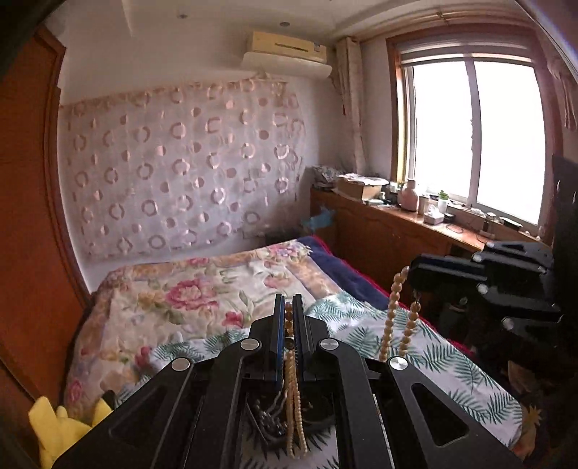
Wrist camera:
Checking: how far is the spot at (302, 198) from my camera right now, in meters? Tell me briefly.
The distance from the camera to the spot at (302, 198) is 2.256 m.
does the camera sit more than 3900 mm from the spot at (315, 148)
no
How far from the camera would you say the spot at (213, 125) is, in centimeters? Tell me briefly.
The spot at (213, 125) appears at a camera distance of 161.9 cm.
